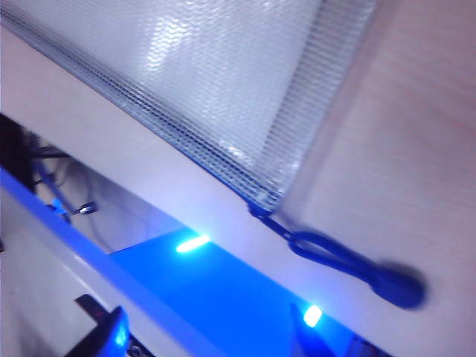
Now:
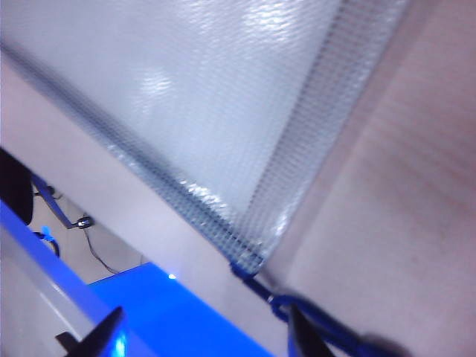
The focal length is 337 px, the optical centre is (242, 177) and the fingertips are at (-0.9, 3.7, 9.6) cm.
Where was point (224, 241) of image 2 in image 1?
[240, 183]
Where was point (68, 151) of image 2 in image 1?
[77, 113]
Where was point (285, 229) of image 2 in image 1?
[300, 166]
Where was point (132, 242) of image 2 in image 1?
[149, 200]
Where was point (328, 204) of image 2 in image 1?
[340, 138]
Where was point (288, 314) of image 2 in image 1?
[304, 248]
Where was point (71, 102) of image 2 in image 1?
[78, 63]
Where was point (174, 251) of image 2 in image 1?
[192, 202]
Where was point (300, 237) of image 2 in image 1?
[314, 175]
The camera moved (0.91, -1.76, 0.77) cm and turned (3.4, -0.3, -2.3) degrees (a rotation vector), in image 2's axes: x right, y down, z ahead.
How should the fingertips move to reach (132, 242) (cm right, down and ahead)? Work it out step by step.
Match in image 1: (149, 200)
Lens distortion: small
Without the rotation = (149, 200) rotated by (-3.4, 0.3, 2.3) degrees = (149, 216)
Shift in y = 216 - 242 = -26 px
Pixels from centre = 216 - 177 = 39 px
Depth = (focal length * move down - pixels from centre * move ahead) / shift = (337 * (-1.76) - 39 * 0.77) / (-26) = (-593.12 - 30.03) / (-26) = -623.15 / (-26) = 24.0 cm
Right of the camera = (x - centre x) * depth / focal length = (132 - 242) * 24.0 / 337 = -7.8 cm
Down from the camera = (y - centre y) * depth / focal length = (242 - 177) * 24.0 / 337 = 4.6 cm
From the fingertips = (right, down, depth) - fingertips = (-7.8, 4.6, 24.0) - (-0.9, 3.7, 9.6) = (-6.9, 0.9, 14.4) cm
If I closed now, would that point be between the fingertips? no
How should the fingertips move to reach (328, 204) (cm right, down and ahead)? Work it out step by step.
Match in image 1: (340, 138)
Lens distortion: small
Without the rotation = (340, 138) rotated by (-3.4, 0.3, 2.3) degrees = (343, 162)
Shift in y = 162 - 204 = -42 px
Pixels from centre = 162 - 177 = -15 px
Depth = (focal length * move down - pixels from centre * move ahead) / shift = (337 * (-1.76) - (-15) * 0.77) / (-42) = (-593.12 - (-11.55)) / (-42) = -581.57 / (-42) = 13.8 cm
Right of the camera = (x - centre x) * depth / focal length = (328 - 242) * 13.8 / 337 = 3.5 cm
Down from the camera = (y - centre y) * depth / focal length = (204 - 177) * 13.8 / 337 = 1.1 cm
From the fingertips = (right, down, depth) - fingertips = (3.5, 1.1, 13.8) - (-0.9, 3.7, 9.6) = (4.4, -2.6, 4.2) cm
If I closed now, would that point be between the fingertips? no
